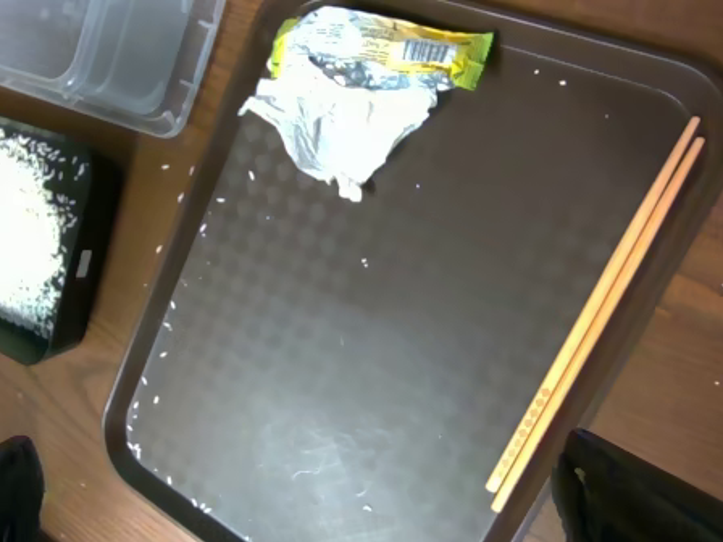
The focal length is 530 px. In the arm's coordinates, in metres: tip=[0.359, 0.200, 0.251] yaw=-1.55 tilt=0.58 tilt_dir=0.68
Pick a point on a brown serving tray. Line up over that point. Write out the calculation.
Brown serving tray: pixel (331, 378)
Going straight down, the gripper lands at: (443, 351)
Gap right in the picture ≈ -0.075 m
Gap up in the picture ≈ -0.022 m
Picture right, in the arm's axes = (cos(yaw), sin(yaw)) = (cos(-1.55), sin(-1.55)) = (0.021, -1.000)
Picture up, in the arm's axes = (-sin(yaw), cos(yaw)) = (1.000, 0.021)
Move = gap right × picture right + gap up × picture up = -0.075 × (0.021, -1.000) + (-0.022) × (1.000, 0.021) = (-0.024, 0.075) m
Target = tip + move = (0.359, 0.200) + (-0.024, 0.075) = (0.335, 0.275) m
Distance to move = √((-0.024)² + 0.075²) = 0.079 m
Lined up already (within 0.02 m)? 0.079 ≥ 0.02, so no
